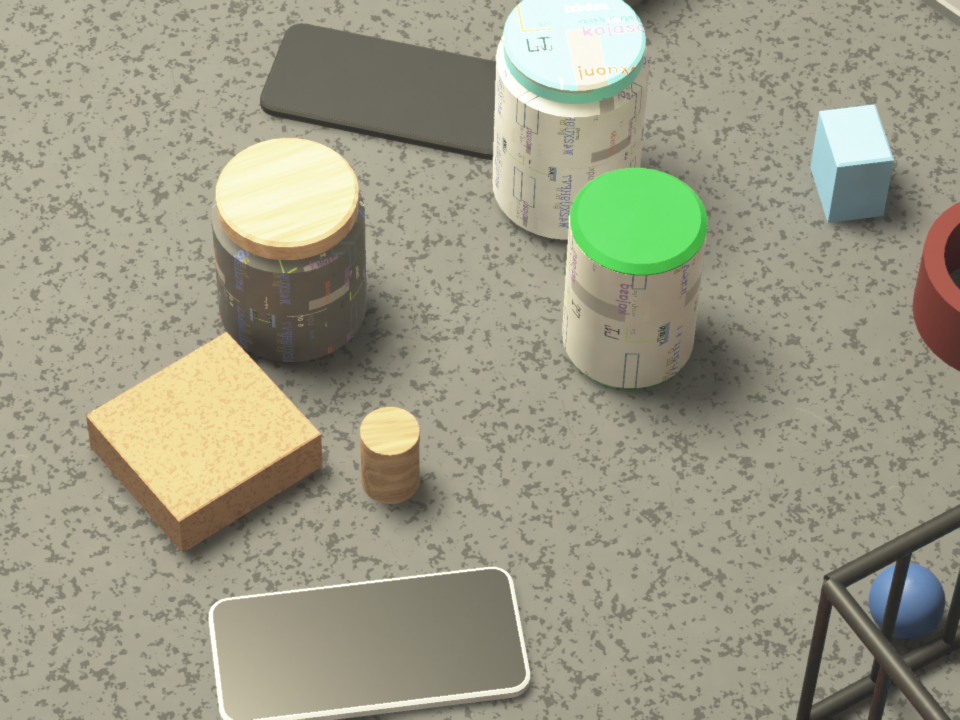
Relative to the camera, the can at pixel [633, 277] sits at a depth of 1.63 m.
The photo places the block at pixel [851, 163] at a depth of 1.75 m.
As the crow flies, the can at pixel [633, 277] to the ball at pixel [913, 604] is 0.23 m.
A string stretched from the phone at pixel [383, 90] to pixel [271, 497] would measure 0.29 m.
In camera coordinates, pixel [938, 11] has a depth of 1.89 m.
